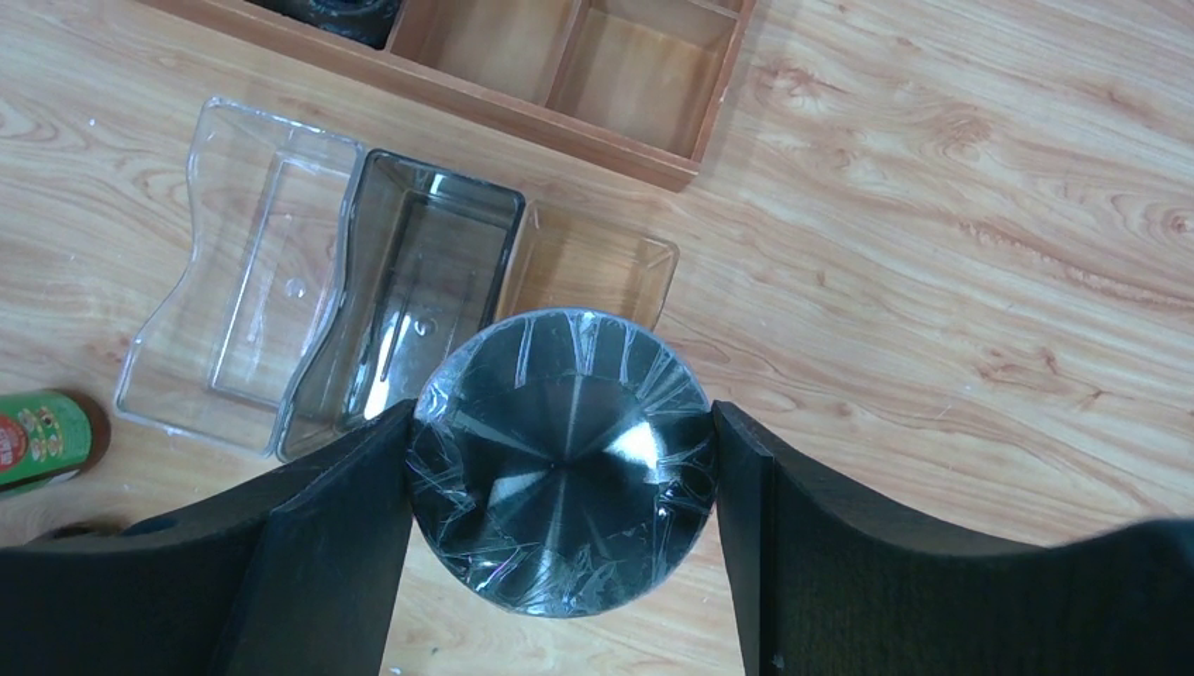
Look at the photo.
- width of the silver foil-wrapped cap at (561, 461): 7 cm.
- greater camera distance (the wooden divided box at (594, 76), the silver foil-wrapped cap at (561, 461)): The wooden divided box.
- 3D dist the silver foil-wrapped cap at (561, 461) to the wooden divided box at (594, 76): 29 cm.
